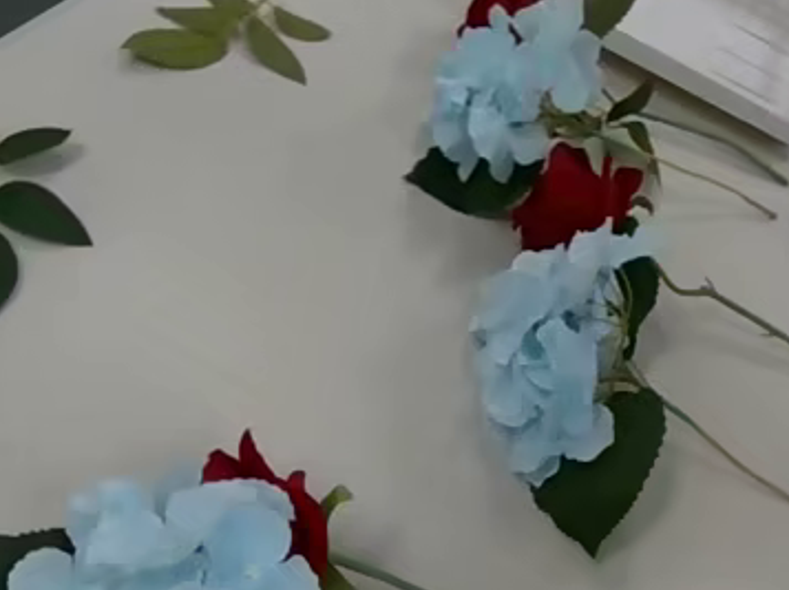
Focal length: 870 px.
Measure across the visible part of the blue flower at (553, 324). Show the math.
Real size ~ 14.5 cm
Opposite edges: (522, 476), (570, 242)
Apparent size = sqrt((570 - 522)**2 + (476 - 242)**2) = 239 px
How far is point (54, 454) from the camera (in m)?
0.419
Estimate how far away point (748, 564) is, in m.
0.520
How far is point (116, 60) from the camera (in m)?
0.579
